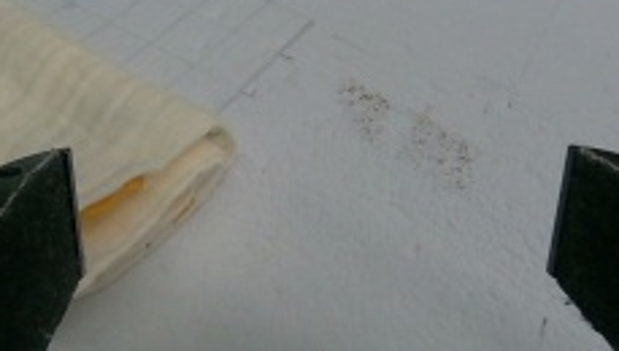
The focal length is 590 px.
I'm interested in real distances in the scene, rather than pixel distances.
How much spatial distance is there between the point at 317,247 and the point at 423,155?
50 millimetres

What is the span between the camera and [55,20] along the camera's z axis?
0.202 m

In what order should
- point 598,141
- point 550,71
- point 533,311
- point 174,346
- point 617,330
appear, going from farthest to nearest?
point 550,71 → point 598,141 → point 533,311 → point 174,346 → point 617,330

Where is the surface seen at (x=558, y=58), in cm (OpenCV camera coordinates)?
(9.2, -4.4, 22.7)

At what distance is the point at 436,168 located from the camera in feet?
0.602

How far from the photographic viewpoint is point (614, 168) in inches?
3.50

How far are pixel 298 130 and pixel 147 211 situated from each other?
61 mm

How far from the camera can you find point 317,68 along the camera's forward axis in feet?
0.673

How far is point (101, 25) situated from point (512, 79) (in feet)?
0.487

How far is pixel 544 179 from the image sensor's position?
187 mm

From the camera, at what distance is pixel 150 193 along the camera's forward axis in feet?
0.475

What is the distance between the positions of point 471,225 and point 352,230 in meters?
0.035

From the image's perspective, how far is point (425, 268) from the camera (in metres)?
0.161

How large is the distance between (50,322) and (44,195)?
0.019 metres

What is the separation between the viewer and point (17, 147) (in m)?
0.151

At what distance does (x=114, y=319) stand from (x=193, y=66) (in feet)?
0.307

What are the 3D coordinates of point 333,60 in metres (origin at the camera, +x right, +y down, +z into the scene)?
(0.008, -0.041, 0.209)

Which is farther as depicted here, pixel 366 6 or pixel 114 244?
pixel 366 6

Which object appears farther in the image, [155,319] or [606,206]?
[155,319]

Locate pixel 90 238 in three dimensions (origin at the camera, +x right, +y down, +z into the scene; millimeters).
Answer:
(-53, 15, 137)

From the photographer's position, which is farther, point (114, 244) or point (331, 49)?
point (331, 49)

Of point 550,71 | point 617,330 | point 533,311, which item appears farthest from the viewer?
point 550,71

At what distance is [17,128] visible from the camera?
0.510ft
